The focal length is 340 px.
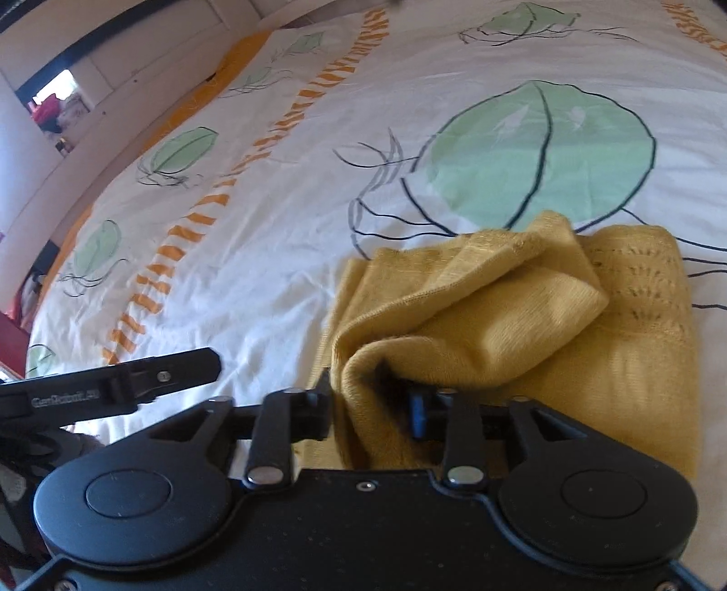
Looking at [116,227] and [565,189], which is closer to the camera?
[565,189]

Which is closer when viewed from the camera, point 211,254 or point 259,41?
point 211,254

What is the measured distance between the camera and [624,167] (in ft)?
0.62

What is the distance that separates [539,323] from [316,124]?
1.525 feet

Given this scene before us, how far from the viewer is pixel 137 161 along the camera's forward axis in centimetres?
54.6

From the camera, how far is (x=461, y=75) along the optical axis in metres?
0.39

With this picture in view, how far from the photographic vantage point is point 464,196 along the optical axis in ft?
0.83

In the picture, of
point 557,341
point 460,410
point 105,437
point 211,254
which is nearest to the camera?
point 460,410

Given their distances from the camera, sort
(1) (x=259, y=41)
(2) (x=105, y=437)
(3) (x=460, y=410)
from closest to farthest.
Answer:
(3) (x=460, y=410) < (2) (x=105, y=437) < (1) (x=259, y=41)

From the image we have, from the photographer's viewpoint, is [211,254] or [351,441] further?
[211,254]

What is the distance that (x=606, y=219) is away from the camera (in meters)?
0.18

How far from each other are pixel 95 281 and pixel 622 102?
72.9cm

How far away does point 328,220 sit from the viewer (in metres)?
0.30

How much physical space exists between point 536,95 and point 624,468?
1.252ft

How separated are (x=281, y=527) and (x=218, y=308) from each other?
0.28 m

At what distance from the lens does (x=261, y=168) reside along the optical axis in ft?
1.41

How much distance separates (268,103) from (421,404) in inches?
26.95

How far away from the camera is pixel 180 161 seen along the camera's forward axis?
54.0 cm

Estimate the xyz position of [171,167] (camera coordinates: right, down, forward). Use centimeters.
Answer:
(-37.3, -24.6, 53.4)

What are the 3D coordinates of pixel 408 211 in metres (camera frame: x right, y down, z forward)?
(0.033, -0.069, 0.268)

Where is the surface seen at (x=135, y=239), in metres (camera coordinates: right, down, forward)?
(-0.370, -0.091, 0.442)

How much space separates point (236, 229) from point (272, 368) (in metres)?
0.21

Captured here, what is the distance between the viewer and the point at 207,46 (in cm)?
77.5
